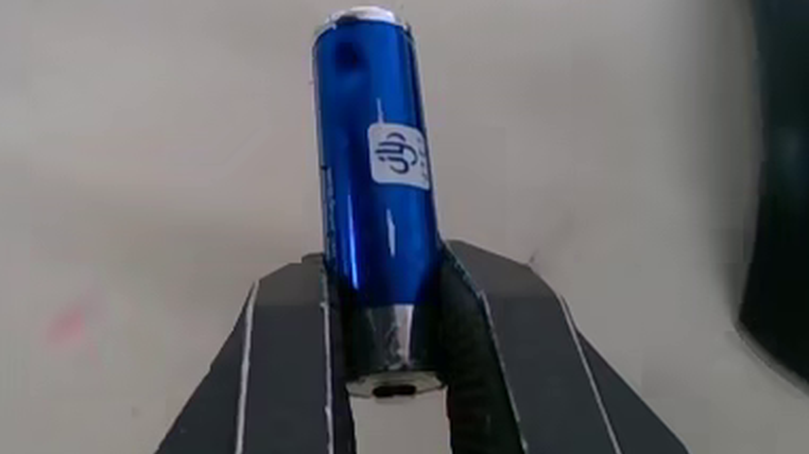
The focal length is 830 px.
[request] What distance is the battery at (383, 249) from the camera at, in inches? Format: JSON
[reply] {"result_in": 4}
